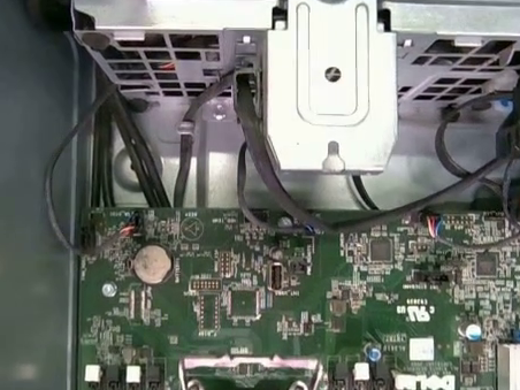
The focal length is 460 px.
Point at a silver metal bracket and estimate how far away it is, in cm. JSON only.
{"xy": [331, 59], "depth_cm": 16.8}
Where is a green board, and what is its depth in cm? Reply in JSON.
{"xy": [247, 292], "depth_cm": 24.6}
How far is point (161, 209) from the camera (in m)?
0.248
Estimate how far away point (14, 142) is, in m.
0.177
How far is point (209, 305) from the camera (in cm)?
24.6
